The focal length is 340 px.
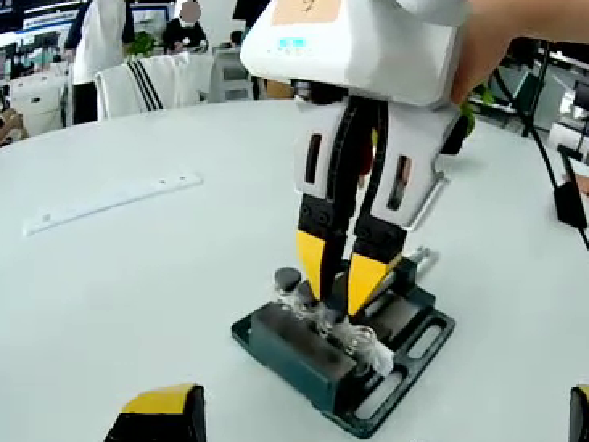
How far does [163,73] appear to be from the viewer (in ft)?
3.366

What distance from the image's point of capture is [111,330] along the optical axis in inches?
9.90

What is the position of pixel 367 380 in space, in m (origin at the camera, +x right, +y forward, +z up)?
(0.046, 0.212, -0.109)

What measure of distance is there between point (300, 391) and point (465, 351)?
5.84 inches

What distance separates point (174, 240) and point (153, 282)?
7.6 centimetres

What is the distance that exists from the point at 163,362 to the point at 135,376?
0.084 feet

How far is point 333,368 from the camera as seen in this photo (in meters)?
0.189

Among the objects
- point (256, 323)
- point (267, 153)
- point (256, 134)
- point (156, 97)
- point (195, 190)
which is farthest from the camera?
point (156, 97)

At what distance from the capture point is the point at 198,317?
0.276m

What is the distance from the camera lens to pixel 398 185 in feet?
0.518

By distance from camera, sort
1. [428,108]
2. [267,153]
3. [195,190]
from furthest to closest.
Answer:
[267,153], [195,190], [428,108]

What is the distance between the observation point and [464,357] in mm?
243

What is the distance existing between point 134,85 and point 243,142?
574 mm

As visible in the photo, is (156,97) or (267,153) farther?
(156,97)

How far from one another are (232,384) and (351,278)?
0.392 ft

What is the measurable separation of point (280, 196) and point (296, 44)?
1.302 ft

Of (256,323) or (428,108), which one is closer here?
(428,108)

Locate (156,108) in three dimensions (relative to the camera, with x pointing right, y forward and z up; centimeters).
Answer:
(-47.8, 104.0, 37.2)

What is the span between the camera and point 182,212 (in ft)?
1.418

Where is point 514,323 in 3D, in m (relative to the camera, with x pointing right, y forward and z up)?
(0.214, 0.276, -0.102)

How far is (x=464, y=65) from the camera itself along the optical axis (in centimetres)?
13.3

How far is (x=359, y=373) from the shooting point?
0.655 ft

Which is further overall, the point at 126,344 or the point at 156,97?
the point at 156,97
